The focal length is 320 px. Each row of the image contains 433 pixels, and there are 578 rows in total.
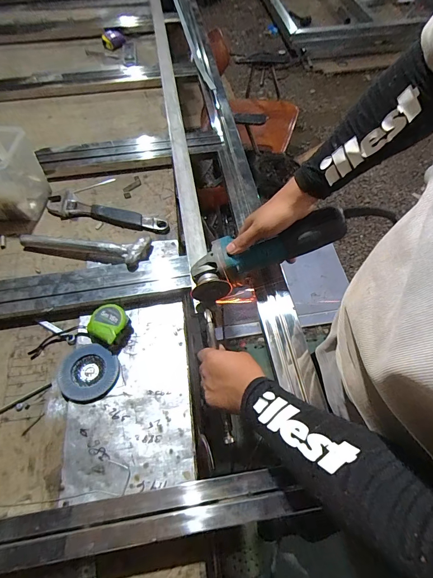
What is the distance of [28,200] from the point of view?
66.6 centimetres

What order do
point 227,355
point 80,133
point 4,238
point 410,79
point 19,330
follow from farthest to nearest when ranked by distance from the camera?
point 80,133, point 4,238, point 19,330, point 227,355, point 410,79

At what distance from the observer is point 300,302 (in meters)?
1.512

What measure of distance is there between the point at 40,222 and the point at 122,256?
8.40 inches

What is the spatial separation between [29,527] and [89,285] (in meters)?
0.361

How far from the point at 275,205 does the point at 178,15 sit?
1.259 meters

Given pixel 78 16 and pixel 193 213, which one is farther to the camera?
pixel 78 16

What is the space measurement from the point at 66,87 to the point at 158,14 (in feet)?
1.950

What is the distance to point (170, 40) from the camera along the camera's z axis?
1.201 m

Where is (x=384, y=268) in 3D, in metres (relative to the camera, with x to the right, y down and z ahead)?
(0.154, -0.019, 0.294)

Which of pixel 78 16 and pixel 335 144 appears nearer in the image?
pixel 335 144

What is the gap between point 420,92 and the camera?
0.366m

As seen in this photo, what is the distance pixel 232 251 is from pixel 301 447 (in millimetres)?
303

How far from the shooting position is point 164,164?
79.5 cm

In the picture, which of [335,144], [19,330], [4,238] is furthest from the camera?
[4,238]

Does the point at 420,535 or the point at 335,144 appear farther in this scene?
the point at 335,144

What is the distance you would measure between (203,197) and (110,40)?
0.749 meters

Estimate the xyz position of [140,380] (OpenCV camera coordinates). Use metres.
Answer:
(-0.126, 0.152, 0.533)

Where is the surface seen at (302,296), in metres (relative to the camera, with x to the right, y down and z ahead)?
(0.412, 0.033, 1.529)

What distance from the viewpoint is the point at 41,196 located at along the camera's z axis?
0.707 m

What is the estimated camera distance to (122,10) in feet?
3.799

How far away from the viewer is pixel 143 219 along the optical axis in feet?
2.301

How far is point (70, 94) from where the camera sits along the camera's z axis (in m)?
0.908
